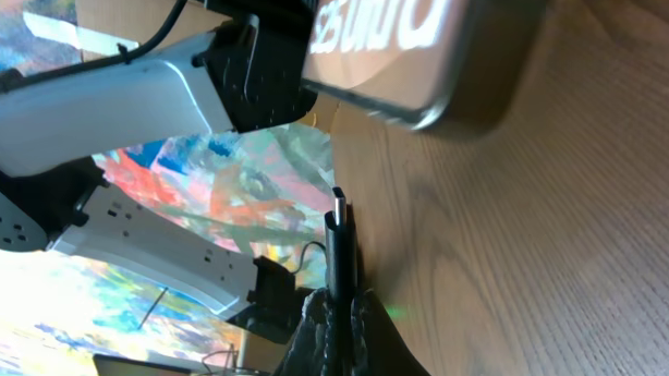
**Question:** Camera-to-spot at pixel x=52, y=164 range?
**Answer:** approximately 0.257 metres

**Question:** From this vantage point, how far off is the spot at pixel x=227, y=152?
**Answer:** approximately 0.989 metres

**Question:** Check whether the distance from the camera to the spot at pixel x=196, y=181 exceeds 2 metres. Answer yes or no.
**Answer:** no

